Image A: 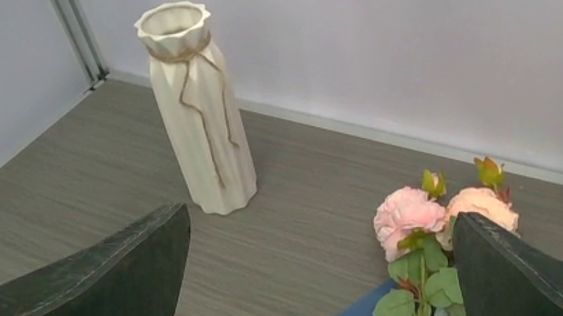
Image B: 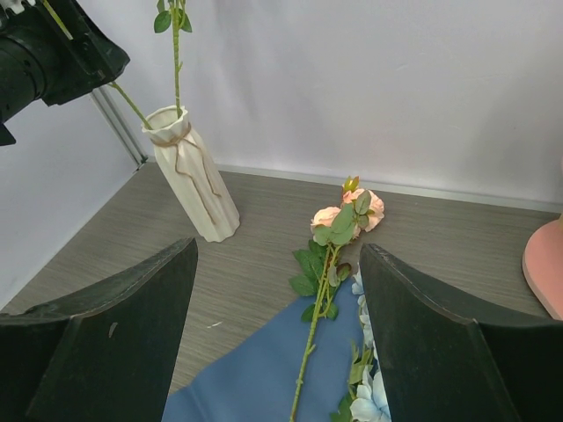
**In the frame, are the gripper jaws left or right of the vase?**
right

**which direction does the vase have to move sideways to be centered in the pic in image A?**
right

